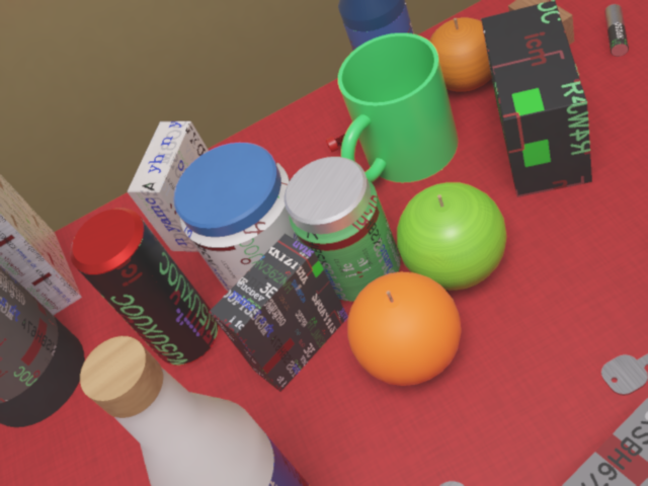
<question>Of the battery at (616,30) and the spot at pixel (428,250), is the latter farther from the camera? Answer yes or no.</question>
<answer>No.</answer>
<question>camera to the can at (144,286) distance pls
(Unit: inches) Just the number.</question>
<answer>21.4</answer>
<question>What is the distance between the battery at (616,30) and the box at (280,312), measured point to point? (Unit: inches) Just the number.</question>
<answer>14.7</answer>
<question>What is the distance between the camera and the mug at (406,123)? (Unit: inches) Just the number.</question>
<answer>24.0</answer>
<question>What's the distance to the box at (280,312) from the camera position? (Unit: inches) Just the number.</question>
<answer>21.3</answer>
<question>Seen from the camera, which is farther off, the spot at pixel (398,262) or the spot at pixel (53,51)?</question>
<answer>spot at pixel (53,51)</answer>
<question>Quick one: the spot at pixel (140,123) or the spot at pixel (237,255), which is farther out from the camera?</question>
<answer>spot at pixel (140,123)</answer>
